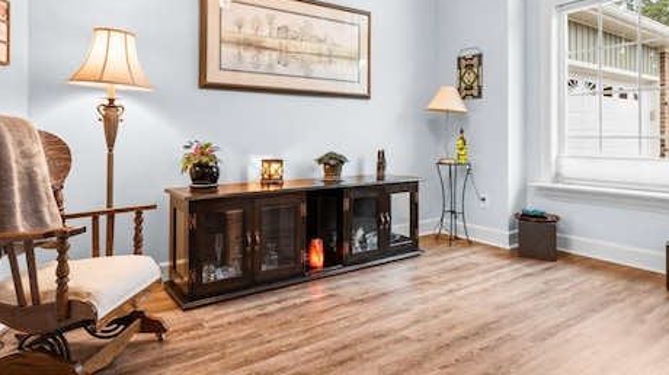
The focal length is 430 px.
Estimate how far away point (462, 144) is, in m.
4.21
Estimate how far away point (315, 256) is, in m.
3.21
